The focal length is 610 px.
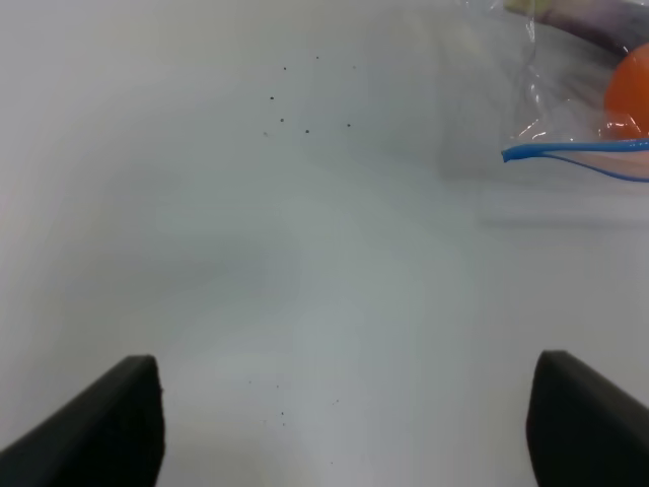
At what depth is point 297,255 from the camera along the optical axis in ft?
1.415

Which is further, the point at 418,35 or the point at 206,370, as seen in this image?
the point at 418,35

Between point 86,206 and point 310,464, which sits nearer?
point 310,464

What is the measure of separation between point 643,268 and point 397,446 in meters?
0.208

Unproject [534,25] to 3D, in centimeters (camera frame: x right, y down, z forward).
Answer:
(19.3, -19.5, 56.8)

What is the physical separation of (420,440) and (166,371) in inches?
6.19

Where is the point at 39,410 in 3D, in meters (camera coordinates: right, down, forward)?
(-0.168, 0.101, 0.368)

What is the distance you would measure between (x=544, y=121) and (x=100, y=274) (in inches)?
14.19

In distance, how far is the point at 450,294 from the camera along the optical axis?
0.407 meters

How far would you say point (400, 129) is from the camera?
1.644 feet

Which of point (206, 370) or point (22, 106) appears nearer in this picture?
point (206, 370)

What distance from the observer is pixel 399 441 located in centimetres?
34.9

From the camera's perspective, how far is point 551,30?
56.3 centimetres

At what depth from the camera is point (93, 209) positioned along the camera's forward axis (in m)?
0.462

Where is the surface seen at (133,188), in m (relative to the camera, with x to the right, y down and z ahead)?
(-0.145, -0.039, 0.472)

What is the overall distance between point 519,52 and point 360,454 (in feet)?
1.259

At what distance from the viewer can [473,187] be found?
0.464 metres

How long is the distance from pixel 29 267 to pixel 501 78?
1.320 feet

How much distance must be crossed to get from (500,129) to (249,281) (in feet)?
0.783

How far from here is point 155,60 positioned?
0.548 meters

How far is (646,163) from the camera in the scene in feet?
1.546
